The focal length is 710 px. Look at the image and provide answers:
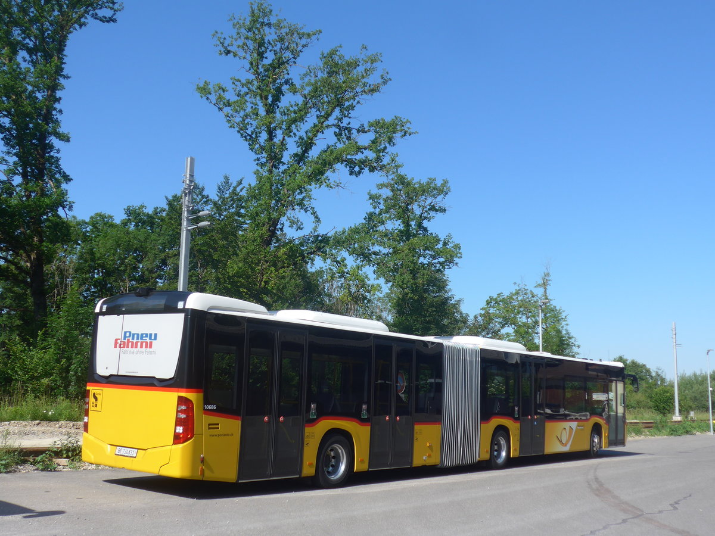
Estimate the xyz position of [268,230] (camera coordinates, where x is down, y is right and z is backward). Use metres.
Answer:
(-1.78, -4.25, -33.62)

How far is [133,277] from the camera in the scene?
48750mm

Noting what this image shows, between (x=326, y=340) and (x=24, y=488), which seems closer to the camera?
(x=24, y=488)

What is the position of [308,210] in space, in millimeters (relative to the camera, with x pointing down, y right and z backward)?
(-2905, -2483, -35625)

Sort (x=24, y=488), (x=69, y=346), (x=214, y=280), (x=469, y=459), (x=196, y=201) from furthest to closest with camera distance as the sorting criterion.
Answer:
(x=196, y=201) > (x=214, y=280) > (x=69, y=346) > (x=469, y=459) > (x=24, y=488)

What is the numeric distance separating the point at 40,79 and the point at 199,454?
93.9 ft

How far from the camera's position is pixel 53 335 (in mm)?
23141

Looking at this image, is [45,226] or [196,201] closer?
[45,226]

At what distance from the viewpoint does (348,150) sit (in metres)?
35.2

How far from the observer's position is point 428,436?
15016mm

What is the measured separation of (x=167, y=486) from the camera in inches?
456

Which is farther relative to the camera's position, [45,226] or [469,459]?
[45,226]

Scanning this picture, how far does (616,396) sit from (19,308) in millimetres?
32611

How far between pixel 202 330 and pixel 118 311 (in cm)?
180

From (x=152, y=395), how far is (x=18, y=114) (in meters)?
27.2

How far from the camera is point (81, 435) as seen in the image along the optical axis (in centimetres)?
1509

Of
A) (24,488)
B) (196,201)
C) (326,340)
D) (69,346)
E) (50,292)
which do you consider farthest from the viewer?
(196,201)

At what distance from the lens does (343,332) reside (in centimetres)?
1297

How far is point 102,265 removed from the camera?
1745 inches

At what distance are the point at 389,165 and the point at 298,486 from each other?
26.6 m

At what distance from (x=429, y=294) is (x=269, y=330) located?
3467cm

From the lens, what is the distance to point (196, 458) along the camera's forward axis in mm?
9938

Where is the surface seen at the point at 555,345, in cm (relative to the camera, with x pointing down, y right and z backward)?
(550, 1413, -5031)
